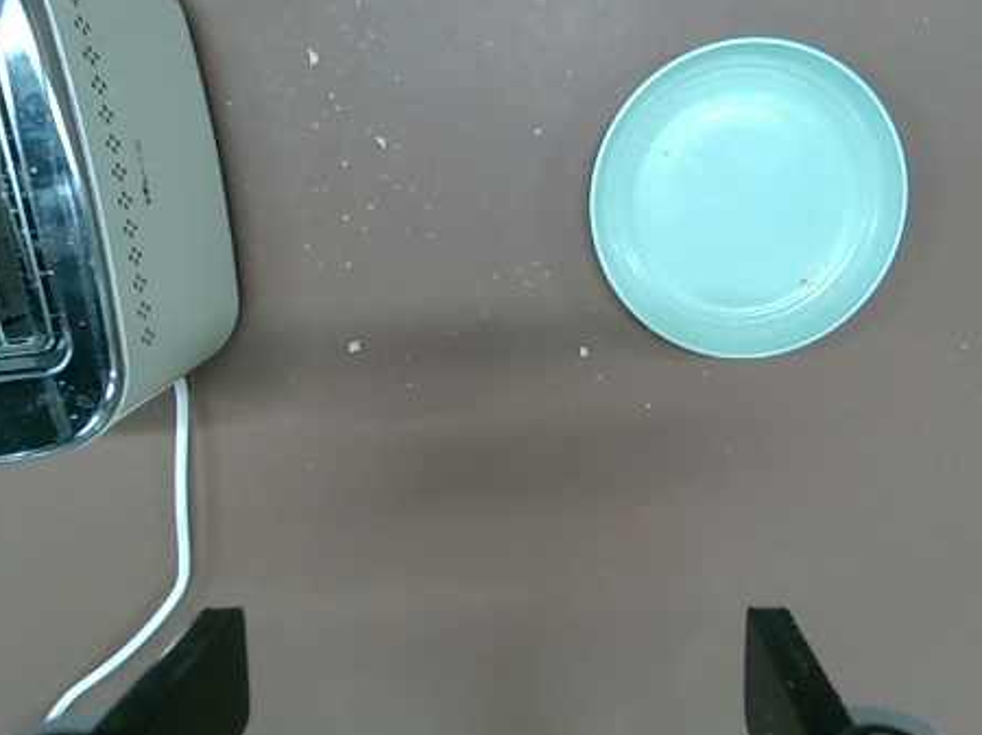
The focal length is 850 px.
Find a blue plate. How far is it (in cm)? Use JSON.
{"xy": [751, 182], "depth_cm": 53.6}
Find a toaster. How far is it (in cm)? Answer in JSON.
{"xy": [44, 258], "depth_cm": 35.9}
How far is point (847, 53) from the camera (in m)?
0.53
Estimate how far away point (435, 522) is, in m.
0.58
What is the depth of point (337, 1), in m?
0.51
